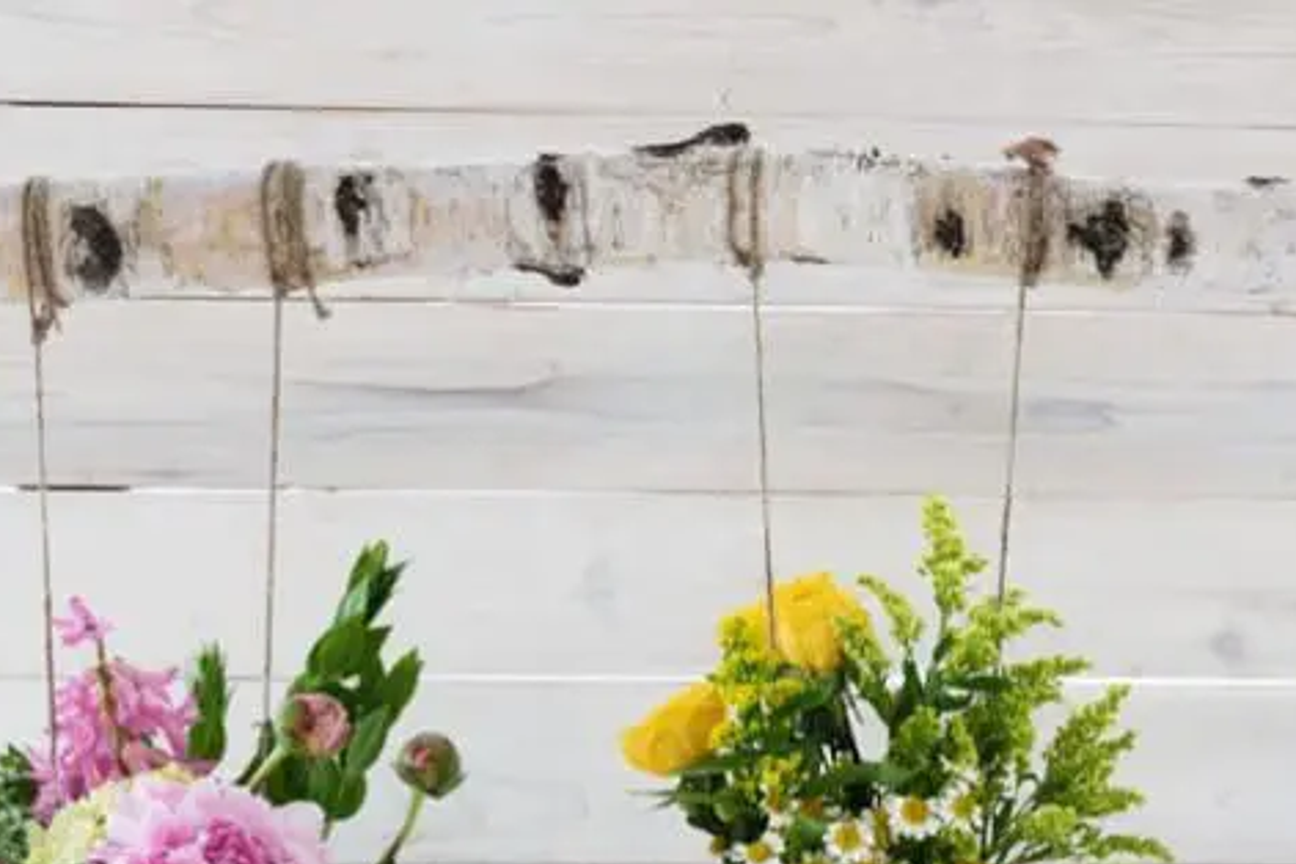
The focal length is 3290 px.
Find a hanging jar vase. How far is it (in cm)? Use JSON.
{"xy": [895, 829], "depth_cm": 127.4}
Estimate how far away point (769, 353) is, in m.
1.49
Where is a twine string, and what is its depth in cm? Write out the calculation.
Location: (39, 331)
Opposite edges: (39, 177), (50, 766)
Size in pixels = sqrt((50 - 39)^2 + (766 - 177)^2) = 589 px
Real size: about 23.4 cm
Depth = focal length * real size / size in pixels = 3290 * 23.4 / 589 = 130.7 cm
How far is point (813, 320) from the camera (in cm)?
149.5
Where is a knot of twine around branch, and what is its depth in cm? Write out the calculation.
Location: (287, 232)
Opposite edges: (276, 163), (320, 317)
Size in pixels = sqrt((320 - 276)^2 + (317 - 163)^2) = 160 px
Real size: about 6.4 cm
Depth = focal length * real size / size in pixels = 3290 * 6.4 / 160 = 131.6 cm
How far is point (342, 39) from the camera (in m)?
1.47
